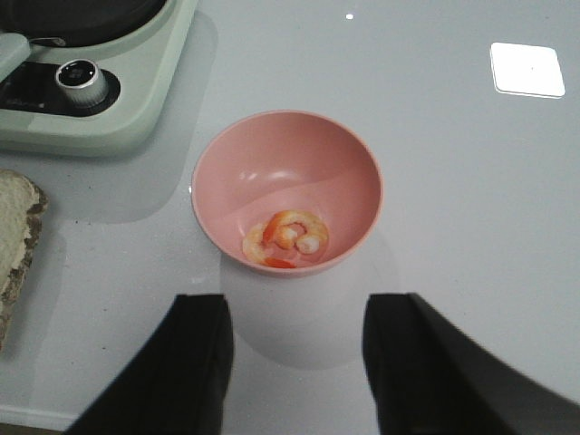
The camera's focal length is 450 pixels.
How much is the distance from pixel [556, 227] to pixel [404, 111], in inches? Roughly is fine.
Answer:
~6 in.
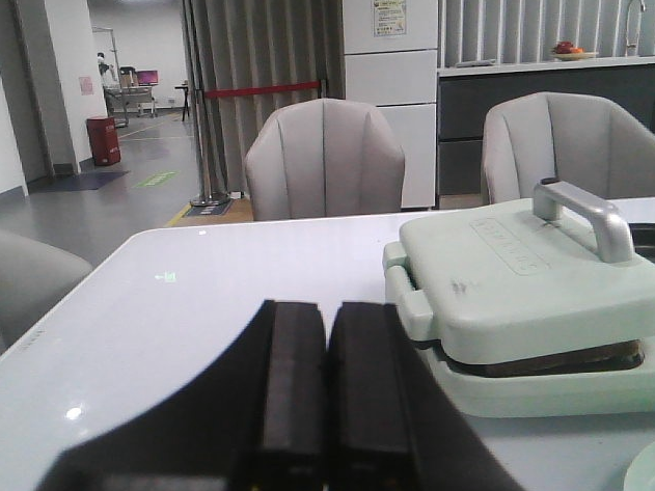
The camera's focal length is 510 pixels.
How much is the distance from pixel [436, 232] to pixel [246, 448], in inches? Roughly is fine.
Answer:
~18 in.
